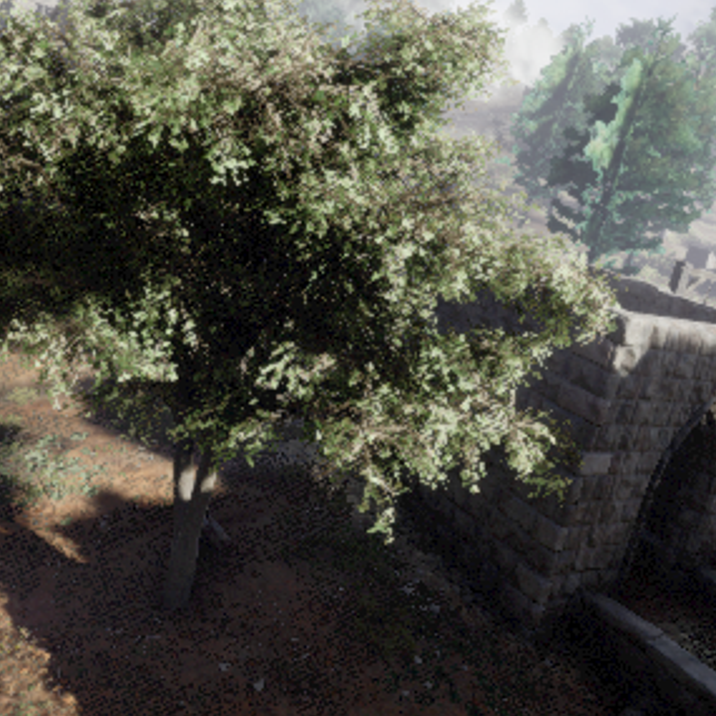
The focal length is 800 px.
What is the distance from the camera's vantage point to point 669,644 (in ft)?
42.5

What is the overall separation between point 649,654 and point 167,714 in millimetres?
7172

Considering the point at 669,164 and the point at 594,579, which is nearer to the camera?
the point at 594,579

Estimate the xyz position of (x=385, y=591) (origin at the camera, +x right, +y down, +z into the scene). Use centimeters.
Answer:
(39, 341, 1296)

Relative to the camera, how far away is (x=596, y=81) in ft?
142

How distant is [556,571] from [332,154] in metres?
8.62

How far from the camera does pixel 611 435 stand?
12.7 metres

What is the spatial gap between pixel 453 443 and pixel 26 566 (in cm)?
708

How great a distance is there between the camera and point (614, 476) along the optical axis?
1317cm

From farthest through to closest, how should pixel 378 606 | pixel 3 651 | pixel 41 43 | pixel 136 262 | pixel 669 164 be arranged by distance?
pixel 669 164
pixel 378 606
pixel 3 651
pixel 136 262
pixel 41 43

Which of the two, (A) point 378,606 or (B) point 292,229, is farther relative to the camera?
(A) point 378,606

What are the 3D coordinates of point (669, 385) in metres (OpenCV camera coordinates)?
(4.94, 0.33, 13.19)

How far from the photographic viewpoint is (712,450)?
14.8 meters

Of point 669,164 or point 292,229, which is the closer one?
point 292,229

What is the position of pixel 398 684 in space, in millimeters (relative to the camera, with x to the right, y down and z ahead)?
(496, 4097, 11267)

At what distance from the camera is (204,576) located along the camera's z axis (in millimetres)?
12044

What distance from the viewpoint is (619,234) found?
2986cm

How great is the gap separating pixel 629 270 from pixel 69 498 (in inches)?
833

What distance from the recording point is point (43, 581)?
11681mm

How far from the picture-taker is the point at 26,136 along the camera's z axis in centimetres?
775

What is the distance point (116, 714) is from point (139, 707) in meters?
0.31

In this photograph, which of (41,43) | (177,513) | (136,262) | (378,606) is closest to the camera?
(41,43)

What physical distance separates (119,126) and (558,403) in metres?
7.88
